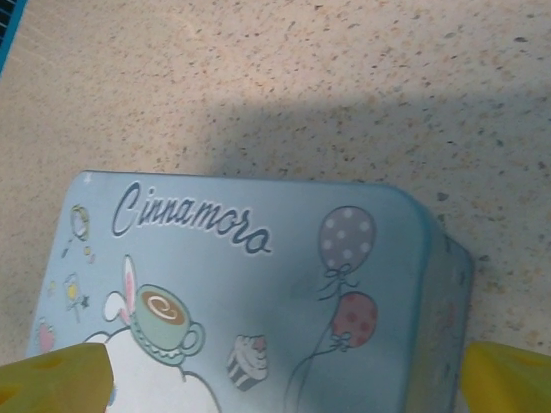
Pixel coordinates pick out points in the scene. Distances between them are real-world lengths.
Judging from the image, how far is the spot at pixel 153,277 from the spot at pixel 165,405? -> 42 mm
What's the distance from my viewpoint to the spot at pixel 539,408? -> 66 mm
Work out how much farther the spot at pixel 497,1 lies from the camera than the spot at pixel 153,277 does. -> 28 mm
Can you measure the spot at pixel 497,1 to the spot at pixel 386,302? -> 151 mm
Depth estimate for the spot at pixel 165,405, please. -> 122 mm
